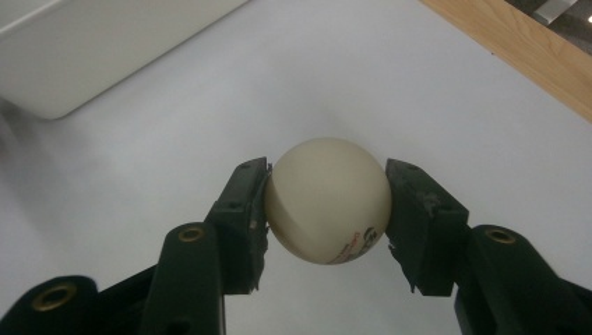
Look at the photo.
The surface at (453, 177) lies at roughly 25.8 centimetres from the camera.
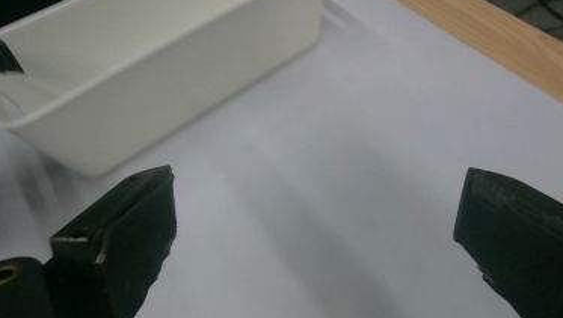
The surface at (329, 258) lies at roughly 24.1 centimetres from the camera.
